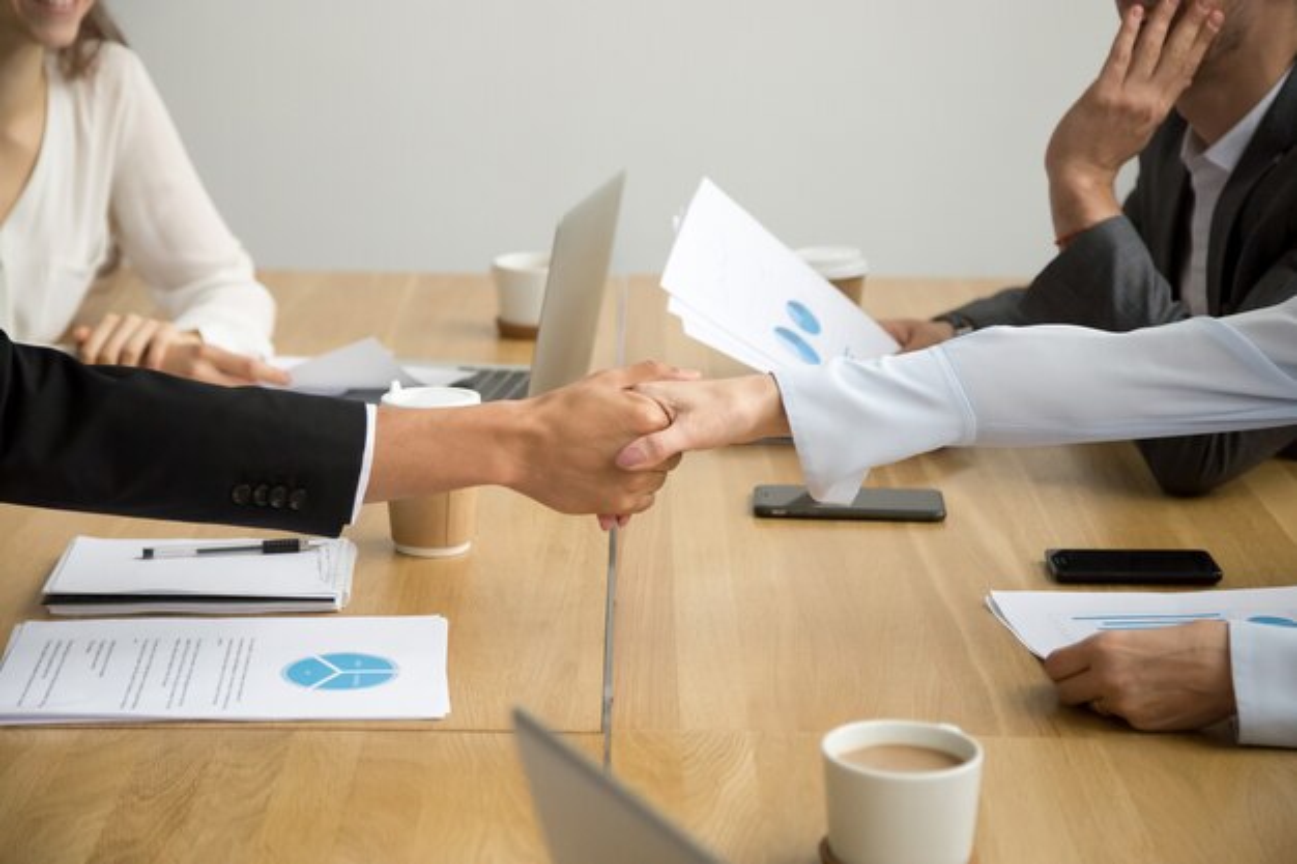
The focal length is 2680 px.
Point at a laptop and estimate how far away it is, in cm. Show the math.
Location: (562, 303)
Edges: (516, 398), (624, 173)
Size in the image = √((624 - 516)² + (398 - 173)²) = 250 px
Actual size ≈ 21.4 cm
Distance from the camera = focal length × actual size / size in the image = 2680 × 21.4 / 250 = 229.4 cm
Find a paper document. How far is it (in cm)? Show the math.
Location: (197, 579)
Edges: (48, 579), (351, 579)
Size in the image = 351 - 48 = 303 px
Actual size ≈ 20.7 cm
Distance from the camera = focal length × actual size / size in the image = 2680 × 20.7 / 303 = 183.1 cm
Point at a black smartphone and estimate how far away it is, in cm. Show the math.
Location: (850, 510)
Edges: (753, 502), (943, 506)
Size in the image = √((943 - 753)² + (506 - 502)²) = 190 px
Actual size ≈ 14.4 cm
Distance from the camera = focal length × actual size / size in the image = 2680 × 14.4 / 190 = 203.1 cm
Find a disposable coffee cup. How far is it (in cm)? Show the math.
Location: (442, 508)
Edges: (429, 388), (436, 556)
Size in the image = √((436 - 429)² + (556 - 388)²) = 168 px
Actual size ≈ 12.0 cm
Distance from the camera = focal length × actual size / size in the image = 2680 × 12.0 / 168 = 191.4 cm
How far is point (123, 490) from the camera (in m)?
1.772
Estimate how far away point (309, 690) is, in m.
1.692
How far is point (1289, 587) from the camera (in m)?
1.858
